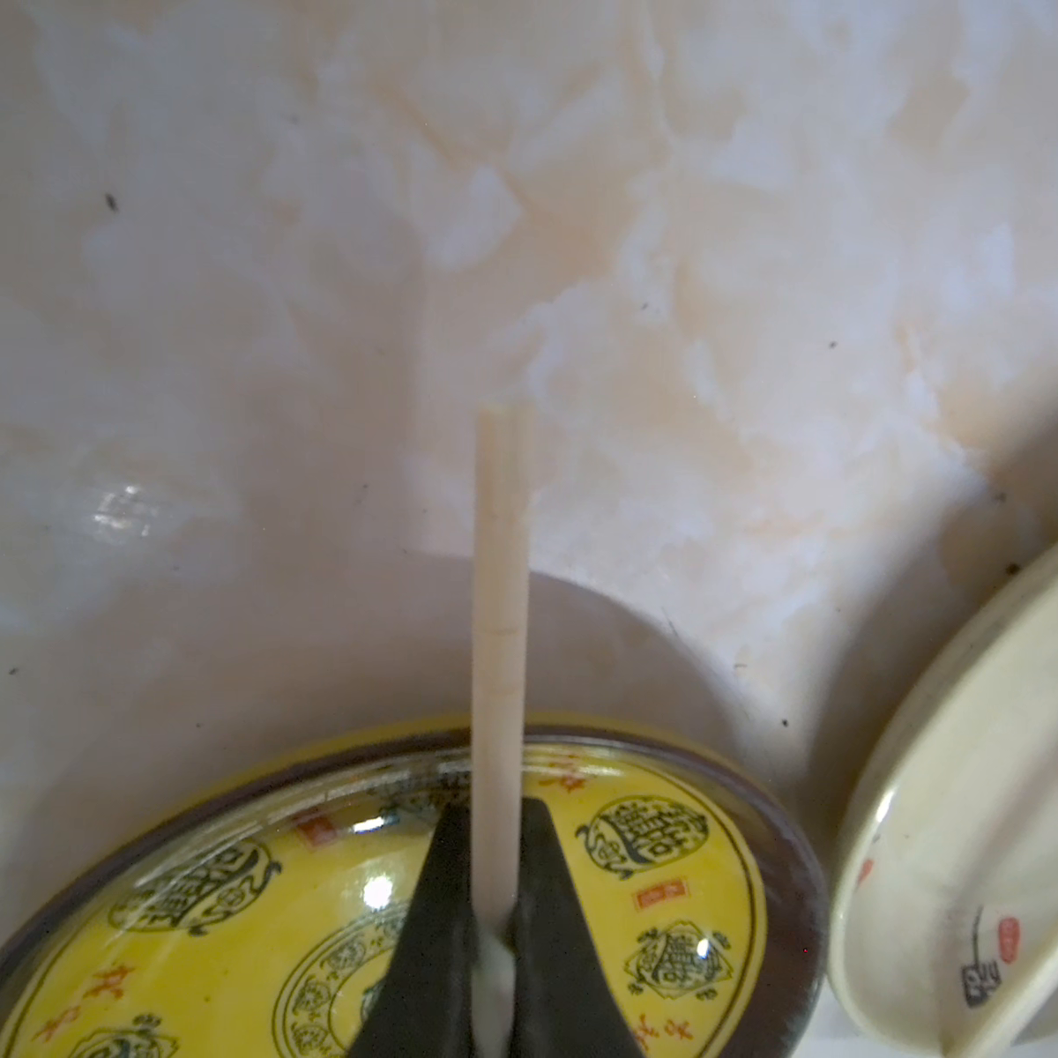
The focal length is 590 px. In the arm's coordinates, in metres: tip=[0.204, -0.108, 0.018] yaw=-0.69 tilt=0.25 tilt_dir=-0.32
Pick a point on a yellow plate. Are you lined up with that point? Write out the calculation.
Yellow plate: at (222, 942)
Spot straight below the gripper: (484, 842)
Offset right in the image ≈ -0.043 m
Offset up in the image ≈ -0.016 m
Image right, in the arm's axes = (cos(yaw), sin(yaw)) = (cos(-0.69), sin(-0.69)) = (0.771, -0.637)
Image up, in the arm's axes = (-sin(yaw), cos(yaw)) = (0.637, 0.771)
Move = offset right × image right + offset up × image up = -0.043 × (0.771, -0.637) + (-0.016) × (0.637, 0.771) = (-0.043, 0.015) m
Target = tip + move = (0.204, -0.108) + (-0.043, 0.015) = (0.161, -0.093) m
Length of the move = √((-0.043)² + 0.015²) = 0.046 m
Lined up (within 0.02 m)? 0.046 ≥ 0.02, so no
